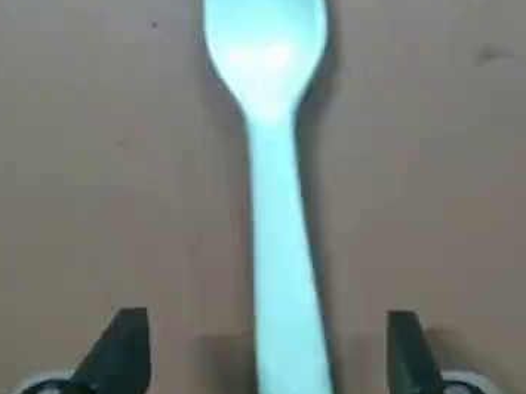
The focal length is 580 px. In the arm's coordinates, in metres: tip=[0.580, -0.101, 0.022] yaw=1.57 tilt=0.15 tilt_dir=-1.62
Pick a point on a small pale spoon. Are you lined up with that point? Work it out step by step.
Small pale spoon: pixel (265, 110)
Spot straight below the gripper: (271, 329)
Gap right in the image: about -0.001 m
Gap up in the image: about 0.059 m
Image right, in the arm's axes = (cos(yaw), sin(yaw)) = (cos(1.57), sin(1.57)) = (0.001, 1.000)
Image up, in the arm's axes = (-sin(yaw), cos(yaw)) = (-1.000, 0.001)
Move = gap right * image right + gap up * image up = -0.001 * (0.001, 1.000) + 0.059 * (-1.000, 0.001) = (-0.059, -0.001) m
Target = tip + move = (0.580, -0.101) + (-0.059, -0.001) = (0.521, -0.102) m
Length of the move = sqrt((-0.059)^2 + (-0.001)^2) = 0.059 m
Lined up (within 0.02 m)? 0.059 >= 0.02, so no
